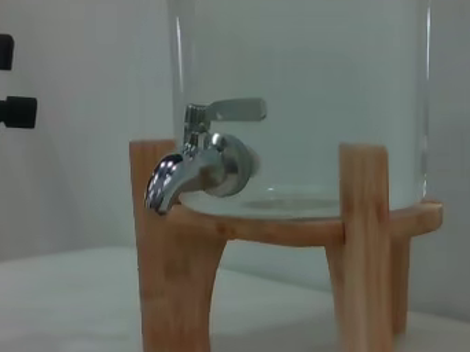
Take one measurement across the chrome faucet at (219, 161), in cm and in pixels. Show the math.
True size ≈ 4.3 cm
Edge pixels: (182, 142), (249, 177)
Size in the image = √((249 - 182)² + (177 - 142)²) = 76 px
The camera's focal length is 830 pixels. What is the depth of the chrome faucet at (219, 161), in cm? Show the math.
Distance = focal length × true size / size in the image = 830 × 4.3 / 76 = 47.0 cm
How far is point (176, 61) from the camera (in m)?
0.472
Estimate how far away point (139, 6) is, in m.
0.874
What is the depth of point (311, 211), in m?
0.455
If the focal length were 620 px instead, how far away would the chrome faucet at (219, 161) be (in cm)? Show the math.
Distance = focal length × true size / size in the image = 620 × 4.3 / 76 = 35.1 cm
